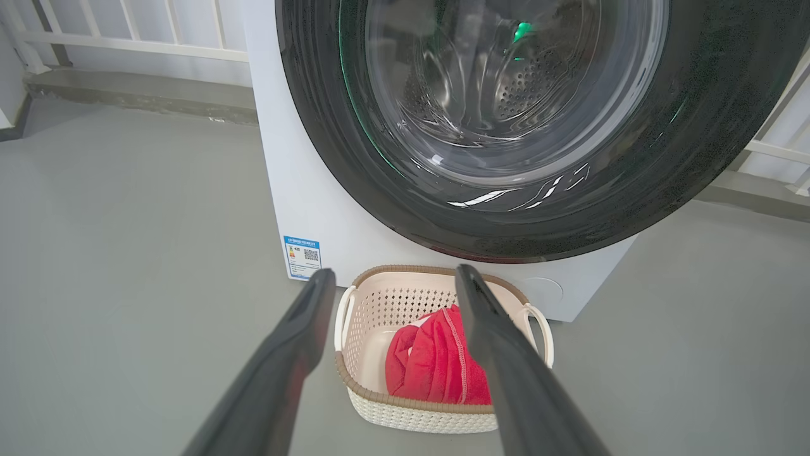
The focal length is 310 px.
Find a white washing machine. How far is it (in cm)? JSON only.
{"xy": [493, 130], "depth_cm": 40.7}
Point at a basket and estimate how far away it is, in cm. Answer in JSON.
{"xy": [395, 293], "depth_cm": 53.5}
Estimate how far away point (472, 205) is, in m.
0.42
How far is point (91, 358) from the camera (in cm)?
46.4
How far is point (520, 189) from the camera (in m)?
0.40
